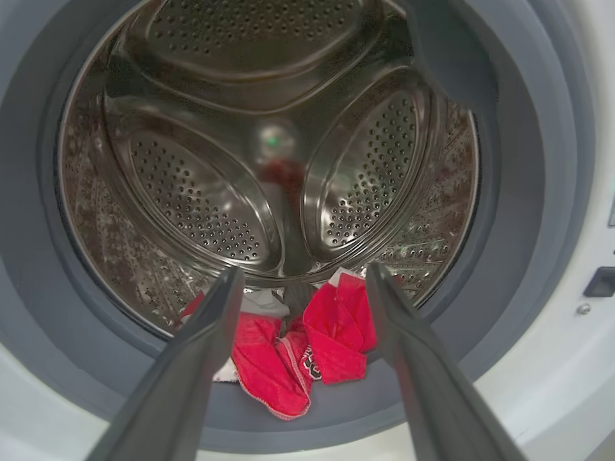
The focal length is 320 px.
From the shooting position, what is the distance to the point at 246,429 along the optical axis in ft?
0.770

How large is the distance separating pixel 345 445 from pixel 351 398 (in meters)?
0.039

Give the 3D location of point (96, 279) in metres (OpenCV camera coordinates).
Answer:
(-0.161, 0.038, 0.235)

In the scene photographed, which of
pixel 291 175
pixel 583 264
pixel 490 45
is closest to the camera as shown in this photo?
pixel 490 45

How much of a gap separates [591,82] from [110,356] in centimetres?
31.4

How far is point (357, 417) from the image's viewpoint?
237 millimetres

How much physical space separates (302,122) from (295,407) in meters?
0.343

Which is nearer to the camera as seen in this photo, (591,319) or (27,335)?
(27,335)

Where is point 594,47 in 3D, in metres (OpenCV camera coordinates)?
(0.122, -0.078, 0.126)

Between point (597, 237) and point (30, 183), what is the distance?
314 mm

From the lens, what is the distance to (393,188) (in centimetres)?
49.9

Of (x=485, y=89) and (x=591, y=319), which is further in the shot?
(x=591, y=319)

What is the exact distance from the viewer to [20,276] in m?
0.158

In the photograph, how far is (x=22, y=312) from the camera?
15.9cm

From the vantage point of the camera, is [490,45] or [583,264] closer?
[490,45]

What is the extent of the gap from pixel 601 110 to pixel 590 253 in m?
0.086

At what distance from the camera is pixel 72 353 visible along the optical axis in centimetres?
18.4

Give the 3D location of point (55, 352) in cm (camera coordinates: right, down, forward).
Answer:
(-14.5, 7.0, 17.5)

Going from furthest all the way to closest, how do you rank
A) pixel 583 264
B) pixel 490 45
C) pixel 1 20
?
pixel 583 264
pixel 490 45
pixel 1 20

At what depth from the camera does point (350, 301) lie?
282 mm

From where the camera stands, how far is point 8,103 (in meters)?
0.117

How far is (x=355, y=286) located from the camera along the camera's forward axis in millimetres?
288

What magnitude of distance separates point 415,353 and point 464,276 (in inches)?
7.12
